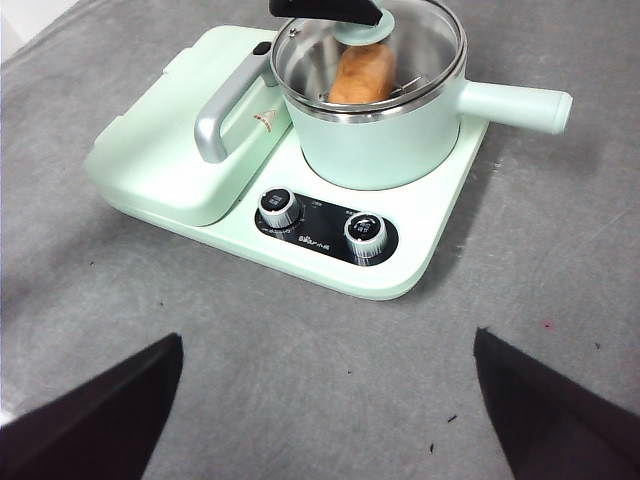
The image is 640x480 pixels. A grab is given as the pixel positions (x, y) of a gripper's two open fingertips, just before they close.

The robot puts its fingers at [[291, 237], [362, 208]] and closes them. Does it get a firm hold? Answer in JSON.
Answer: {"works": false, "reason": "misses"}

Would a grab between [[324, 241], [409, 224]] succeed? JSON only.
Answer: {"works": true}

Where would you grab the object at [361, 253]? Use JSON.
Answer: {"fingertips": [[333, 243], [400, 230]]}

